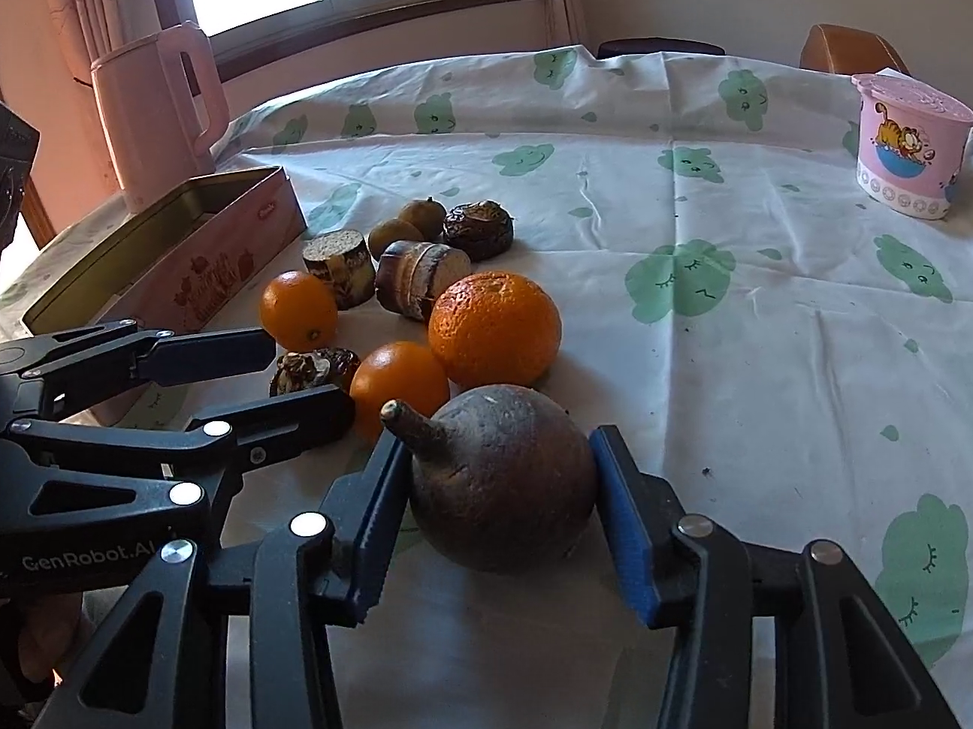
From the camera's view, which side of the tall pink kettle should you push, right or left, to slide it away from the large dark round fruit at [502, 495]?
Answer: right
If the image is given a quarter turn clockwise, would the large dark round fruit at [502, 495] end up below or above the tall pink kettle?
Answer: below
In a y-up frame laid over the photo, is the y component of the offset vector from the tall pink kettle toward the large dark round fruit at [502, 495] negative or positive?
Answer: negative
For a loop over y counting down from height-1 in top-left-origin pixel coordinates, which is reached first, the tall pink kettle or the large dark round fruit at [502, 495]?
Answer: the large dark round fruit
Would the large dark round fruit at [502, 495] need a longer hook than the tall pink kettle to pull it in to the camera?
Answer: no
